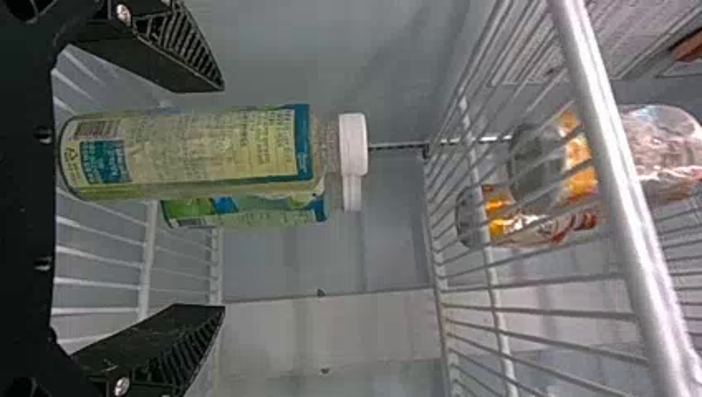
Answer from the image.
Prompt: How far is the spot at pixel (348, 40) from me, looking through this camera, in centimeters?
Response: 29.0 centimeters

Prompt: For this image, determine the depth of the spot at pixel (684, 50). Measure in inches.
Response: 12.9 inches

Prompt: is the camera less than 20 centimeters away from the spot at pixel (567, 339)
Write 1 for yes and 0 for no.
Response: 0

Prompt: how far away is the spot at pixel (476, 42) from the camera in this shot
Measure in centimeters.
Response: 30.4 centimeters

